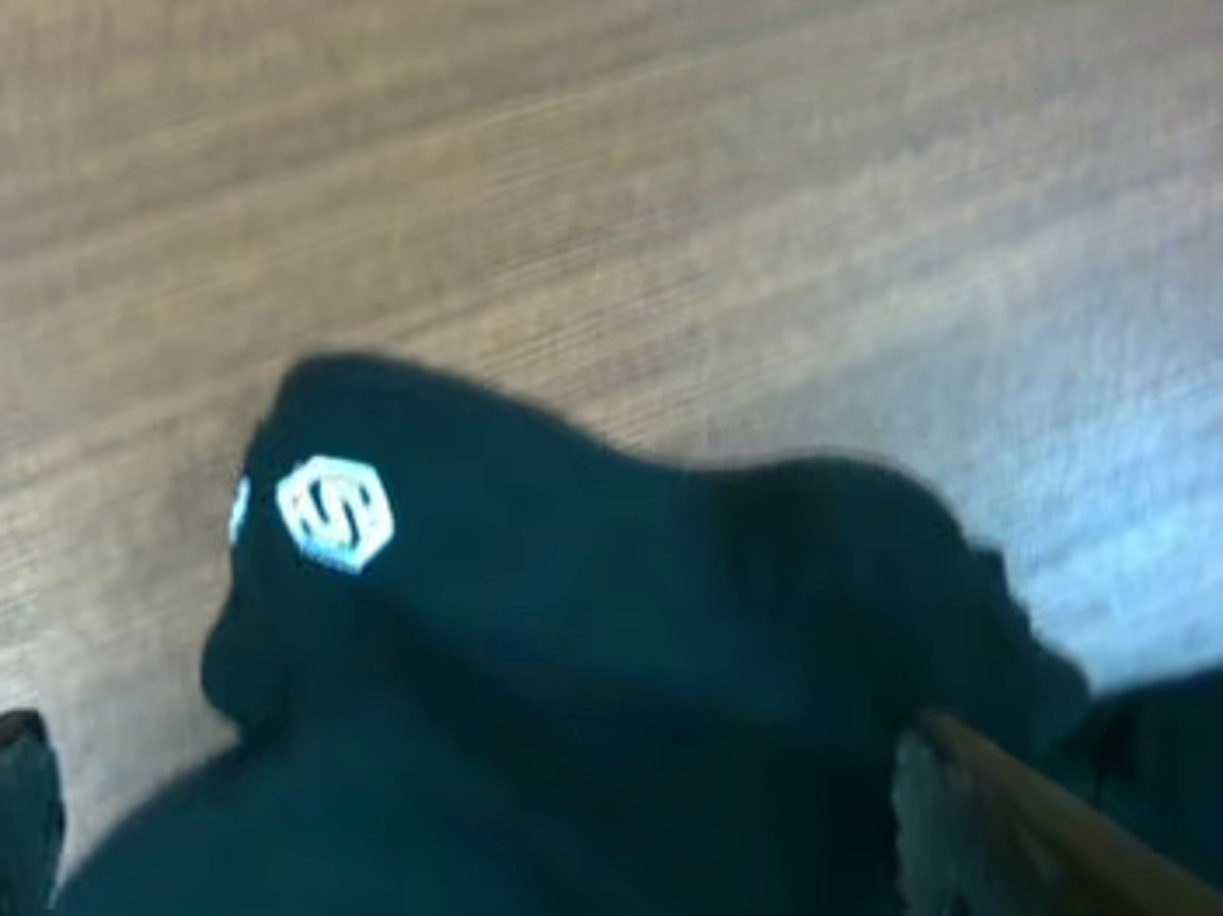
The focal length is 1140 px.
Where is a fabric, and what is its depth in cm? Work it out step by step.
Location: (580, 660)
Endpoints: (203, 673), (1081, 685)
Apparent span = sqrt((1081 - 203)^2 + (685 - 673)^2) = 878 px
Real span: about 15.9 cm
Depth = focal length * real span / apparent span = 1140 * 15.9 / 878 = 20.6 cm
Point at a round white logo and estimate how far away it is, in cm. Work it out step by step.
Location: (332, 503)
Endpoints: (296, 470), (378, 552)
Apparent span = sqrt((378 - 296)^2 + (552 - 470)^2) = 116 px
Real span: about 2.0 cm
Depth = focal length * real span / apparent span = 1140 * 2.0 / 116 = 19.7 cm
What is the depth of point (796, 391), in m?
0.230
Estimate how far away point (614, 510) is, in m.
0.202
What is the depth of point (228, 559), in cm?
20.6
